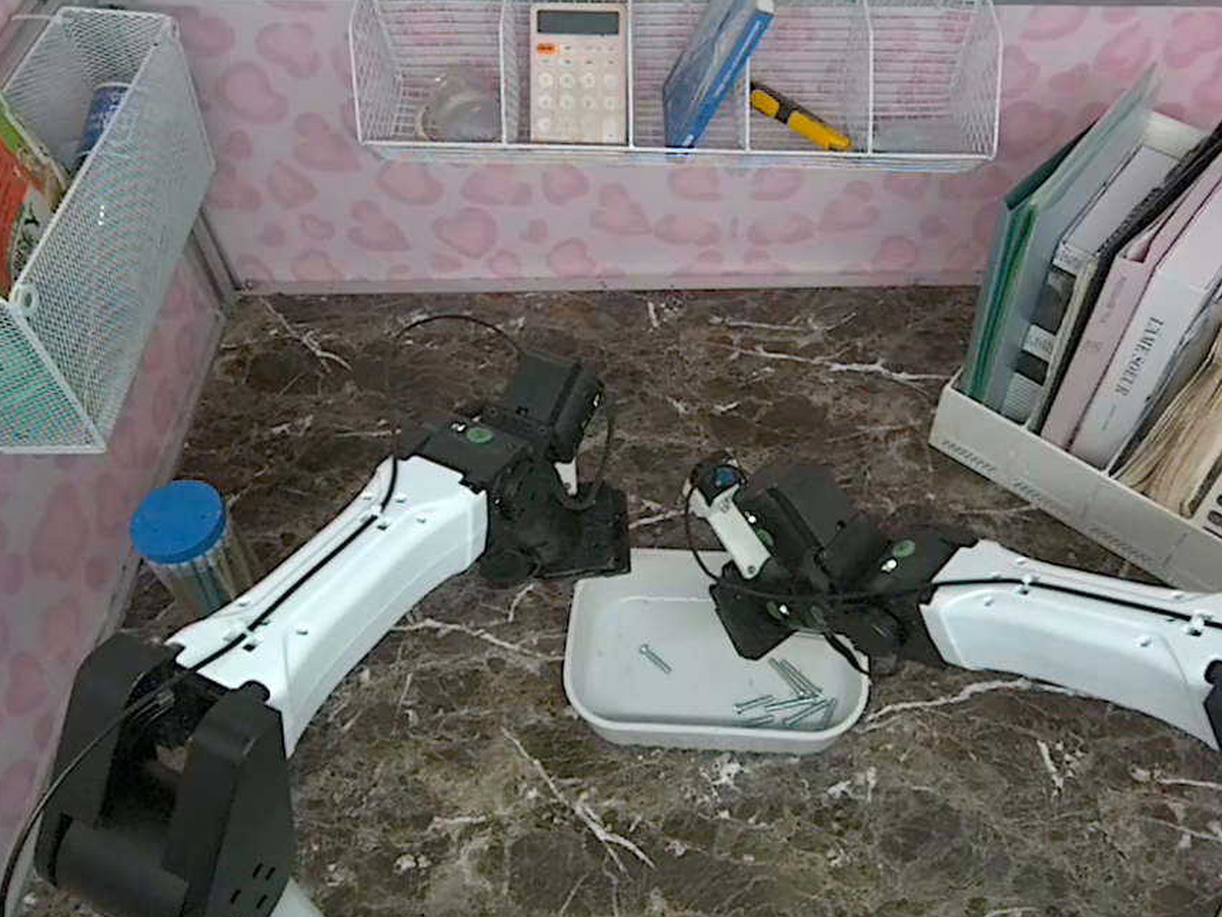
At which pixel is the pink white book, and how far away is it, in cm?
(1184, 254), 88.9 cm
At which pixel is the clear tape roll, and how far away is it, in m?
(453, 116), 0.956 m
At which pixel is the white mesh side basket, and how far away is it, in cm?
(49, 362), 74.3 cm
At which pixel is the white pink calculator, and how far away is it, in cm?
(577, 52), 97.1 cm
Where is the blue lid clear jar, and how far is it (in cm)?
(177, 526), 79.4 cm
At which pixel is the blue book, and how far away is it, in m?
(743, 6), 0.883 m
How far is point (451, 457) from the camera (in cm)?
61.2
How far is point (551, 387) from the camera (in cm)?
69.8
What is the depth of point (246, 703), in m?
0.45
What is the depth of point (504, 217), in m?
1.21
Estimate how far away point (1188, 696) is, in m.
0.50
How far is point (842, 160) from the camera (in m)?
0.98
